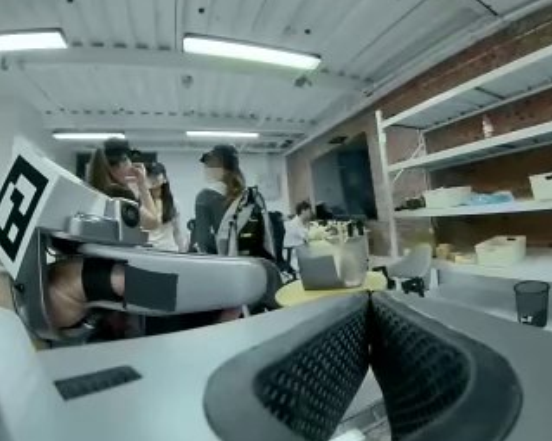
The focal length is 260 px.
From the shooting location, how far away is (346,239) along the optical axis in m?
1.369

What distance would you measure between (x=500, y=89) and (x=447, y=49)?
2.864 feet

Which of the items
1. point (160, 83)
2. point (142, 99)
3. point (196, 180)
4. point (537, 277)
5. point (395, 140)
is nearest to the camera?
point (537, 277)

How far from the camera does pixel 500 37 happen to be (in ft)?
4.078

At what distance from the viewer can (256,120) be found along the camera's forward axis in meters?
4.624

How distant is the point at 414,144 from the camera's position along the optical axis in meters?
2.429

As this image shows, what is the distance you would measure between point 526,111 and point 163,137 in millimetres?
5567

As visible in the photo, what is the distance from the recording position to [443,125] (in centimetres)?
199.8

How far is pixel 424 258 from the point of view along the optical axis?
1.575 m

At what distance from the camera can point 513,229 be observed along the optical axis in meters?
1.516

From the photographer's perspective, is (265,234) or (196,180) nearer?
(265,234)

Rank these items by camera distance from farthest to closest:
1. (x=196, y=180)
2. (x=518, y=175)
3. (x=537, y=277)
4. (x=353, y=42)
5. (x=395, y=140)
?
(x=196, y=180) > (x=395, y=140) > (x=353, y=42) > (x=518, y=175) > (x=537, y=277)

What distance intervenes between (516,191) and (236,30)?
2.872 meters

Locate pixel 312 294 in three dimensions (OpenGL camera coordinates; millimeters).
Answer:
(168, -376, -1333)

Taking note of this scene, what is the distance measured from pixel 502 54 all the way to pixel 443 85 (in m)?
0.682

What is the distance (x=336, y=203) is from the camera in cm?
235.6

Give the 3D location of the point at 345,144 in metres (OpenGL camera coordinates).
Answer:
(0.565, 0.644, -2.110)

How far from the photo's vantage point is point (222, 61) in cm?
257.7

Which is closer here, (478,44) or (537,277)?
(537,277)

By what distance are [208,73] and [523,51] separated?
336.7 centimetres

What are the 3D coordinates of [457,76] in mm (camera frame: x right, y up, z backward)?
(1609, 1322, -1759)

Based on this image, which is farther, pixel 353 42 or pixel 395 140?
pixel 395 140

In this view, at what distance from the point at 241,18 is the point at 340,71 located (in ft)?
4.771
